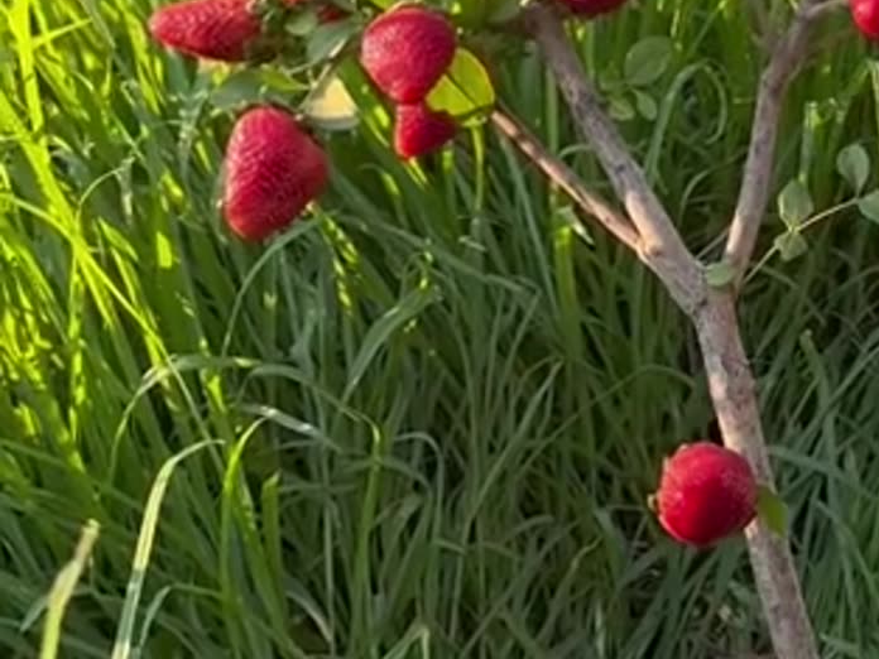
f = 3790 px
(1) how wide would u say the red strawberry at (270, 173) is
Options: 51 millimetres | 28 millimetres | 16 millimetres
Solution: 28 millimetres
